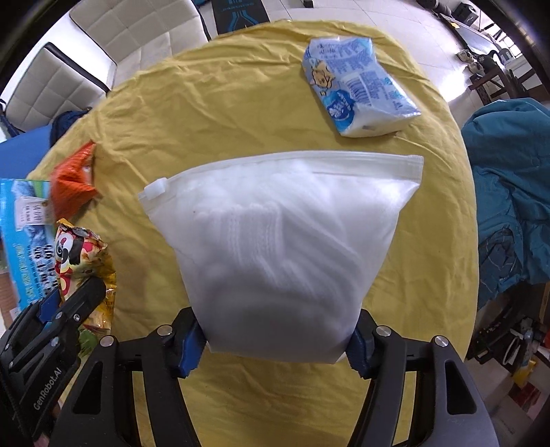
Relative to the camera, point x=242, y=135 sits at a depth of one hundred fifty-eight millimetres.
Of point x=367, y=267 and point x=372, y=307, the one farther from the camera is point x=372, y=307.
Point x=444, y=245 lies at roughly one hundred forty-six millimetres from the camera.
The range from the camera to point x=260, y=206 is sixty-five millimetres.
